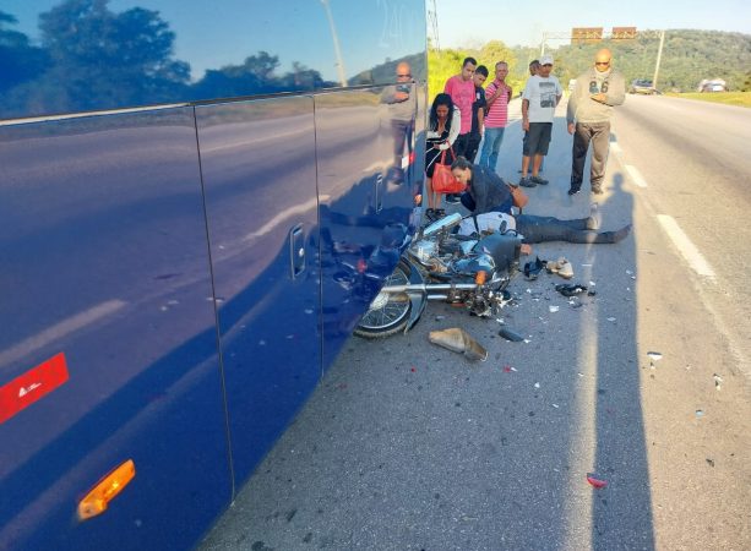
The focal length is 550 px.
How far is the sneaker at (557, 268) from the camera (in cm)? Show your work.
Opposite edges: (545, 268), (572, 268)
Real size across the view: about 28.1 cm
Size in pixels = 572 - 545 = 27 px
Depth = focal length * real size / size in pixels = 550 * 28.1 / 27 = 572.4 cm
